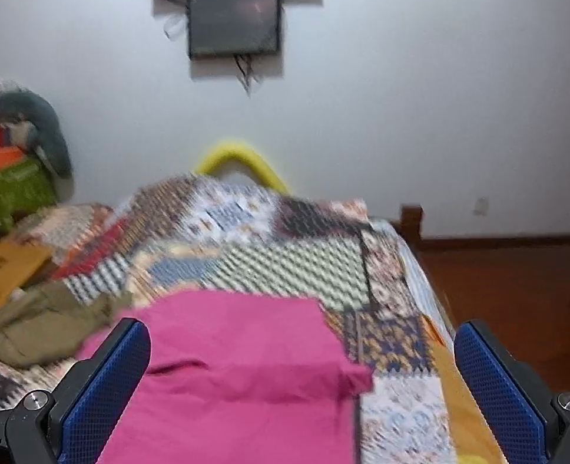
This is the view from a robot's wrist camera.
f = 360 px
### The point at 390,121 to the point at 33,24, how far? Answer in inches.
Roughly 75.4 inches.

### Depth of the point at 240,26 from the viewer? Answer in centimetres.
132.5 centimetres.

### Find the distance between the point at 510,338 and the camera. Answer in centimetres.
Maybe 118.6 centimetres.

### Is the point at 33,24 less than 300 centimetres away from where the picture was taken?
yes

